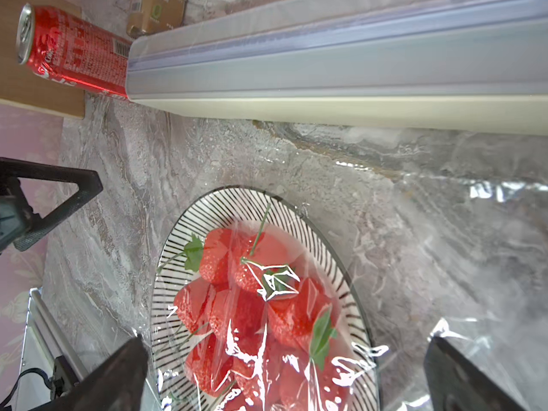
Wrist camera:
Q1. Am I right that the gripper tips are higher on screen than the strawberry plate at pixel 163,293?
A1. no

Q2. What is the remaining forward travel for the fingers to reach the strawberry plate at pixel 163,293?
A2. 12.8 centimeters

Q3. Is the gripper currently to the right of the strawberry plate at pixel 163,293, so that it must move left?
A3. yes

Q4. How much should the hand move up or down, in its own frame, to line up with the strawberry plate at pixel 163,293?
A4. down 10.3 centimeters

